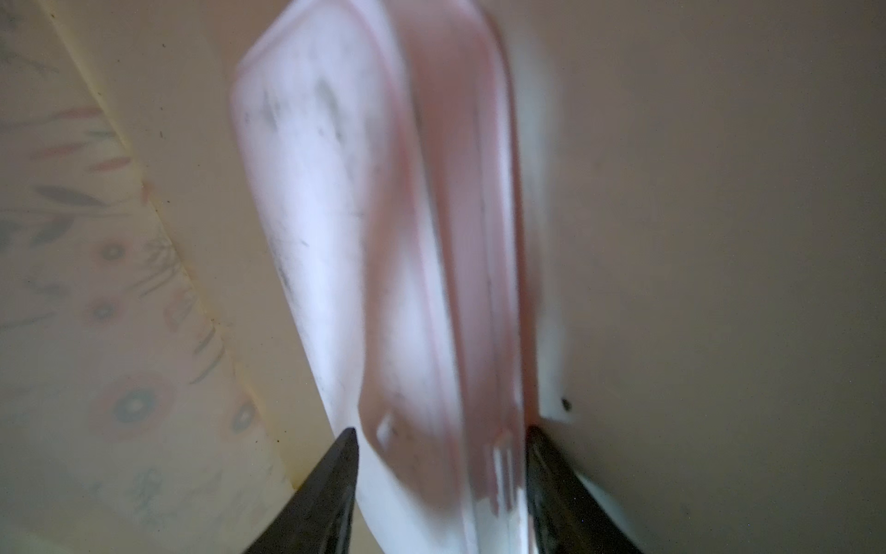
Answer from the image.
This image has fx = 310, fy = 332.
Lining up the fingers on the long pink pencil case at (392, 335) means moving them 0.012 m left and 0.040 m up.
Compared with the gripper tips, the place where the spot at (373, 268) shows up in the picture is higher.
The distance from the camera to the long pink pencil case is 0.078 m.
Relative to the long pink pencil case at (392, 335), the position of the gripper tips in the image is lower.
